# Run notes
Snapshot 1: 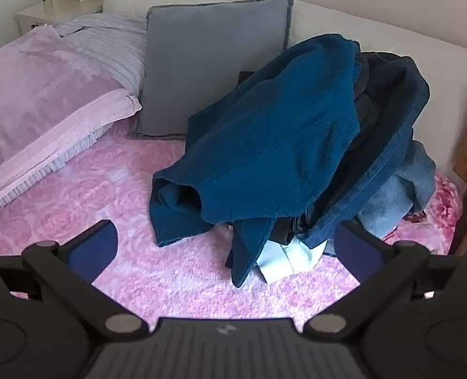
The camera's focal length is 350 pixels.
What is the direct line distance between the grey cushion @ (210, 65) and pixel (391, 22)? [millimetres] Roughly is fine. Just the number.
523
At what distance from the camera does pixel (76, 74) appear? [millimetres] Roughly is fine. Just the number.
770
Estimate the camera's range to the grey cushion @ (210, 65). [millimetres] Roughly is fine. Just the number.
810
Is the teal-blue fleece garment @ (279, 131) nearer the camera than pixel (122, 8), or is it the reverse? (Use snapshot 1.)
teal-blue fleece garment @ (279, 131)
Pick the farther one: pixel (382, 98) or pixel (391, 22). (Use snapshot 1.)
pixel (391, 22)
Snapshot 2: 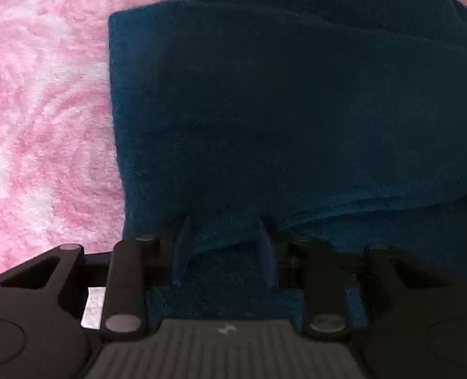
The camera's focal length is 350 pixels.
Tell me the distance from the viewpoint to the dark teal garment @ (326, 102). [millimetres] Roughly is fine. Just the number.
197
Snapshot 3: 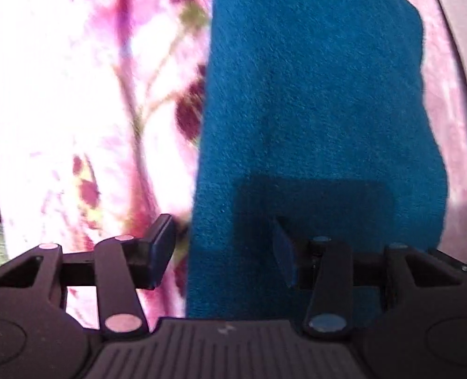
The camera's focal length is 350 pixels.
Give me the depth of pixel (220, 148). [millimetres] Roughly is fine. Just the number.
177
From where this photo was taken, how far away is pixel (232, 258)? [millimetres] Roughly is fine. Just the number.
178
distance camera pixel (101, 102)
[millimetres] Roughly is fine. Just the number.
158
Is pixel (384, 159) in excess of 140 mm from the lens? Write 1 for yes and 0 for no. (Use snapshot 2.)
1
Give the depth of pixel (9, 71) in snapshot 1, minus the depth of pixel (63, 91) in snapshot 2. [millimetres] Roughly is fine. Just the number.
524
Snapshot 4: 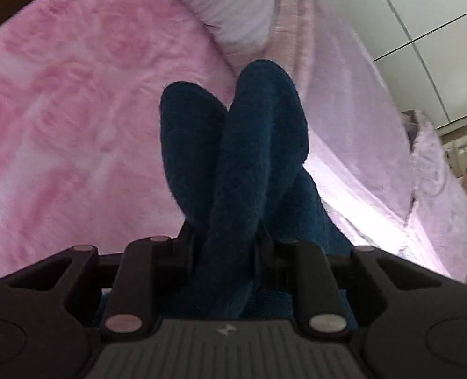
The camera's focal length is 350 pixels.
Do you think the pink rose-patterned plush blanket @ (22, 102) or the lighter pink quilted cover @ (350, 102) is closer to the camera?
pink rose-patterned plush blanket
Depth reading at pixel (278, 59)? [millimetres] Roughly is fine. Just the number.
568
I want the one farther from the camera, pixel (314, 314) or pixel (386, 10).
pixel (386, 10)
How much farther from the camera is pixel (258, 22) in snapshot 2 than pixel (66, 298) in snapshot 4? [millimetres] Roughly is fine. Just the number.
136
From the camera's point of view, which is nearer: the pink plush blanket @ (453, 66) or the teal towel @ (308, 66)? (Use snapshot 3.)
teal towel
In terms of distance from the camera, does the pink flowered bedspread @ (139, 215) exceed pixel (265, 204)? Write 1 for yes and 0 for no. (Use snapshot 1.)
1
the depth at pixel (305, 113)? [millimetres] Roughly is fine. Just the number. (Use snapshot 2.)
194
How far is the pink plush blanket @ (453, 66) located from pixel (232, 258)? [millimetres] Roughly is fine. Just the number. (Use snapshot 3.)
705
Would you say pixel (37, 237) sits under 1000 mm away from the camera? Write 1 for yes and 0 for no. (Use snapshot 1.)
1
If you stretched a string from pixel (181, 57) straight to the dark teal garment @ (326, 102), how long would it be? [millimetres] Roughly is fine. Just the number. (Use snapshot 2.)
90
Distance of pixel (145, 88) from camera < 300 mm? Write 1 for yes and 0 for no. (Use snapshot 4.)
0
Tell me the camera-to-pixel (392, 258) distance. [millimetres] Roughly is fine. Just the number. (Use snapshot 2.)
90
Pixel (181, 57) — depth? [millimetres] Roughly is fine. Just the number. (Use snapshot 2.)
198
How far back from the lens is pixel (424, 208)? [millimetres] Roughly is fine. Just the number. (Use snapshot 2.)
190
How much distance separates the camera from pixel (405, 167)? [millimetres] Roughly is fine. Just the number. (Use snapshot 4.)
850
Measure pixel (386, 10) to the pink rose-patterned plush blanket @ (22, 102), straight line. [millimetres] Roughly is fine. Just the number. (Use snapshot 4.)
2135
